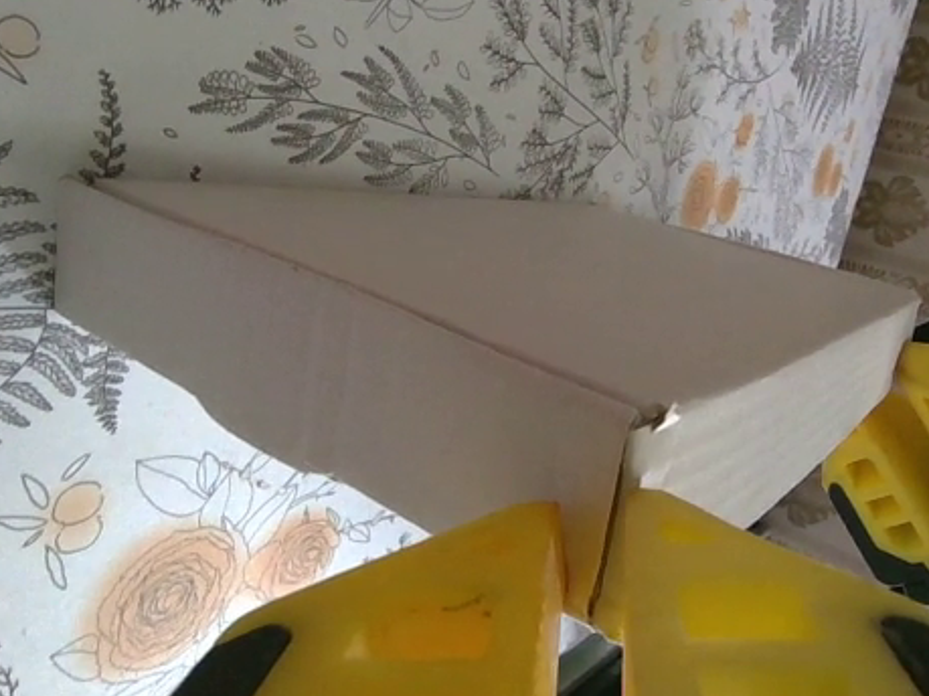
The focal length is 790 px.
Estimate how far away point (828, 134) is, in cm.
57.2
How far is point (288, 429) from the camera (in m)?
0.126
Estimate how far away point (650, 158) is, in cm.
35.3
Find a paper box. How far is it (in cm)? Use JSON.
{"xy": [454, 357], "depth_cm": 10.4}
